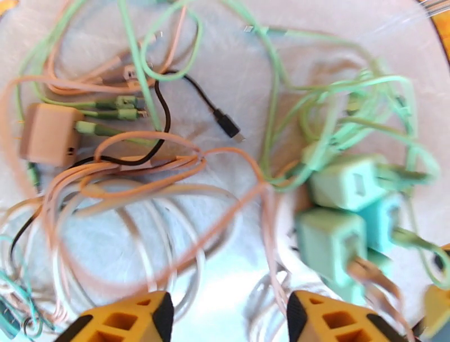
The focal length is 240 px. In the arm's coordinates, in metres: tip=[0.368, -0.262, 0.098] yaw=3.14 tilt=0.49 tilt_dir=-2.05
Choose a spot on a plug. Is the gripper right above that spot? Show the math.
Plug: pixel (50, 138)
Spot straight below the gripper: (201, 239)
Error right in the picture ≈ -0.106 m
Error up in the picture ≈ 0.074 m
Picture right, in the arm's axes = (cos(yaw), sin(yaw)) = (cos(3.14), sin(3.14)) = (-1.000, 0.002)
Picture up, in the arm's axes = (-sin(yaw), cos(yaw)) = (-0.002, -1.000)
Move = error right × picture right + error up × picture up = -0.106 × (-1.000, 0.002) + 0.074 × (-0.002, -1.000) = (0.106, -0.074) m
Goal = tip + move = (0.368, -0.262) + (0.106, -0.074) = (0.474, -0.336) m
Distance to move = √(0.106² + (-0.074)²) = 0.129 m
Lined up (within 0.02 m)? 0.129 ≥ 0.02, so no
